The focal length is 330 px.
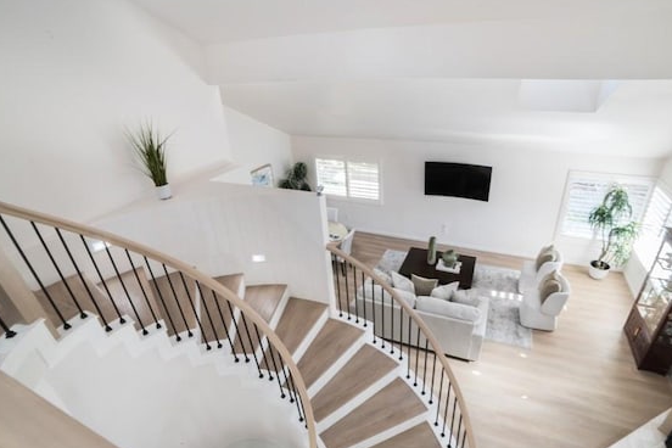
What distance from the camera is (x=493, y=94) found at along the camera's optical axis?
4.14 metres

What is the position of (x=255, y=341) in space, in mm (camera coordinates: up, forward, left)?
(-1260, 3594, 857)

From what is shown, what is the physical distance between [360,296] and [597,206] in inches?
194

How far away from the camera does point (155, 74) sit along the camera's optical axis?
11.7ft

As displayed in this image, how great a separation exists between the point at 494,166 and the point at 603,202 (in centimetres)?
201

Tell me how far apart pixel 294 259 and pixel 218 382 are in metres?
1.47

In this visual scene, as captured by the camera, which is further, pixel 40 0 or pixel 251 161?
pixel 251 161

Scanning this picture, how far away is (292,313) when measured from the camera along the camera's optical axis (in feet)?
13.3

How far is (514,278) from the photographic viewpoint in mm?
6298

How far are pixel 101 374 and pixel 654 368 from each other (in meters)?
6.29

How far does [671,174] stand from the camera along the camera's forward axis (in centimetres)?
508

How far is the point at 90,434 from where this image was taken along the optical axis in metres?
0.78

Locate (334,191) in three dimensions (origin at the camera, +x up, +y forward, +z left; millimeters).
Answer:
(817, 8435, 22)

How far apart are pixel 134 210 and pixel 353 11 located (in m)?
2.88

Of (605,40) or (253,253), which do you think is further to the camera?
(253,253)

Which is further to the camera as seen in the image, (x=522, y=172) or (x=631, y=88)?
(x=522, y=172)

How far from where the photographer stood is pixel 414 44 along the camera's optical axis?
3.12 metres

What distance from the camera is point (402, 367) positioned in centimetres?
361

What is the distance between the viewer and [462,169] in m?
6.72

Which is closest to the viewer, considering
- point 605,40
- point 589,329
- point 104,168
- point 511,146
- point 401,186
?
point 605,40

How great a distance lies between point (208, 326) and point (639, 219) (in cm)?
747

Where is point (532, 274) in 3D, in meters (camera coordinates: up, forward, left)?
(-0.94, 5.95, -3.67)

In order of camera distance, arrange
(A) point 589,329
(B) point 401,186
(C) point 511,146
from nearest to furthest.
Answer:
(A) point 589,329 → (C) point 511,146 → (B) point 401,186
